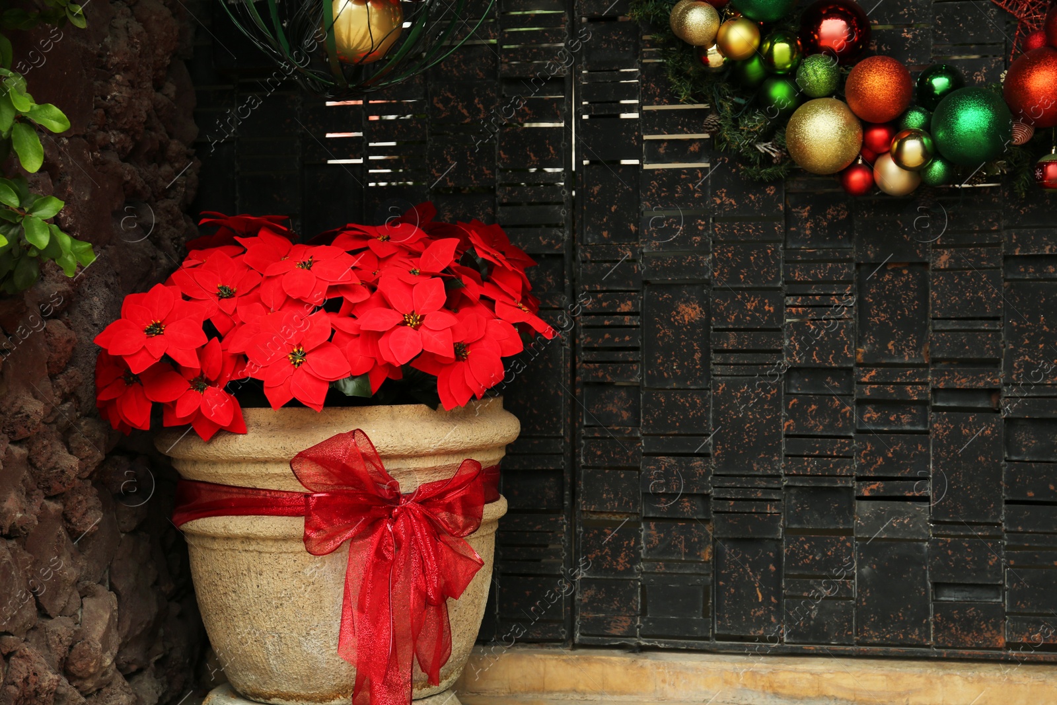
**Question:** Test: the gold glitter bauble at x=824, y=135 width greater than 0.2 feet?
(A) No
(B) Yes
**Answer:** (B)

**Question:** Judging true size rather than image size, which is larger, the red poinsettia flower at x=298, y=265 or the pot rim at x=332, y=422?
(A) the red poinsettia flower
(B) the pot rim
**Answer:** (B)

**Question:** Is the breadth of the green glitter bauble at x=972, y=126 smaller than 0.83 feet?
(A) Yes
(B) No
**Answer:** (A)

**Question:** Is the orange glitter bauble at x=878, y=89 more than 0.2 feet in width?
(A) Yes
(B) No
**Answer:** (A)

